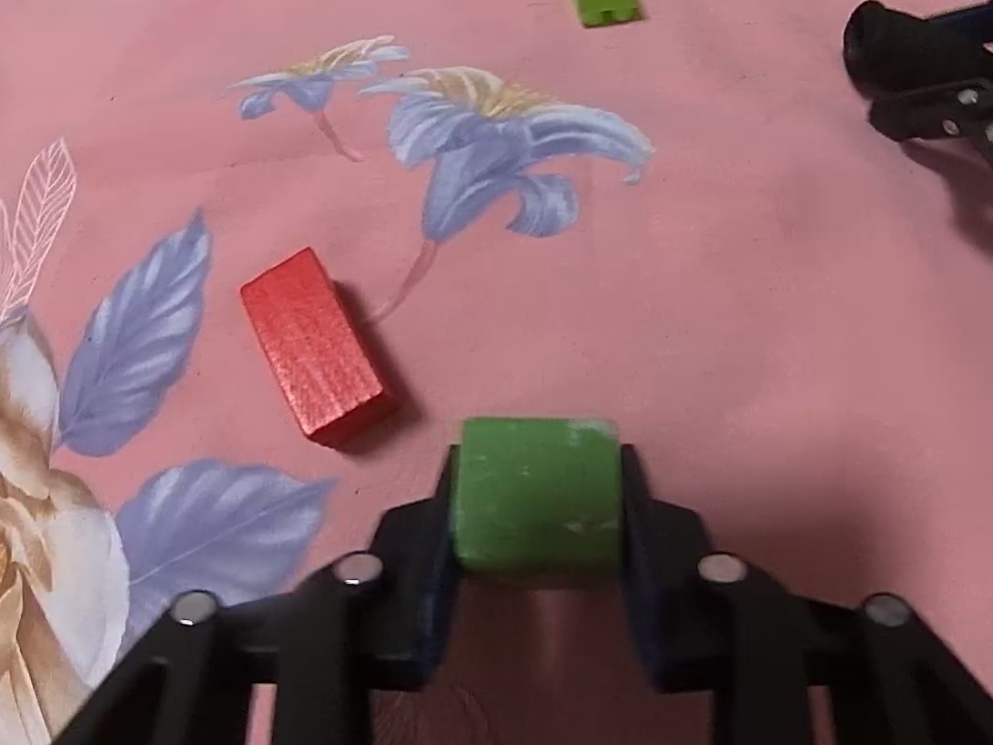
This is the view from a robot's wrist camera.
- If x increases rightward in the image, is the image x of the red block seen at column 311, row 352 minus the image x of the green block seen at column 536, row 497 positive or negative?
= negative
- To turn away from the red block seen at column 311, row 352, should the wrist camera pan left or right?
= right
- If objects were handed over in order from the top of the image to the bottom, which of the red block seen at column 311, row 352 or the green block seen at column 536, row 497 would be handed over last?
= the green block
